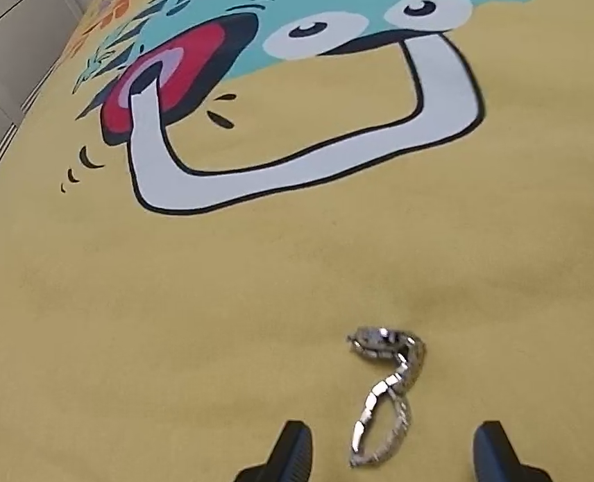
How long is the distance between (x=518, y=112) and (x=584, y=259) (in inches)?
3.77

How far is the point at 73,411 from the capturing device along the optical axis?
0.215 meters

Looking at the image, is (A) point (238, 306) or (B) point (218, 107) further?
(B) point (218, 107)

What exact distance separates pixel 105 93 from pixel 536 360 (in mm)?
501

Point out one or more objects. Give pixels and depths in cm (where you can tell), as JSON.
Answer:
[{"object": "bedspread", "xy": [259, 304], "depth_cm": 19.9}, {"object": "small silver link bracelet", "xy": [386, 400]}]

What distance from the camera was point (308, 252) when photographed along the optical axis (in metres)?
0.203

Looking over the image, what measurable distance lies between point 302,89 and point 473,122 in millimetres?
120

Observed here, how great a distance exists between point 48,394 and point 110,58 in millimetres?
474

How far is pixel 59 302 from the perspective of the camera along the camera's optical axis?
0.897 ft

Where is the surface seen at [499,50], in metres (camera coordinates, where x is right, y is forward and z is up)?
(0.121, 0.236, 0.130)

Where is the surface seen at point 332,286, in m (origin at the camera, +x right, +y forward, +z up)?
(0.016, 0.189, -0.020)

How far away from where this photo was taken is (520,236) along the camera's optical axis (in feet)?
0.544

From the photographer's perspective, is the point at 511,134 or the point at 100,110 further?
the point at 100,110

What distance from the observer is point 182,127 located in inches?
12.41

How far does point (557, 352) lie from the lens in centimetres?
13.5

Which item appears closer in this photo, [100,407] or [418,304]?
[418,304]

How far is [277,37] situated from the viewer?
1.114 feet

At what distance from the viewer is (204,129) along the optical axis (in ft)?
0.982
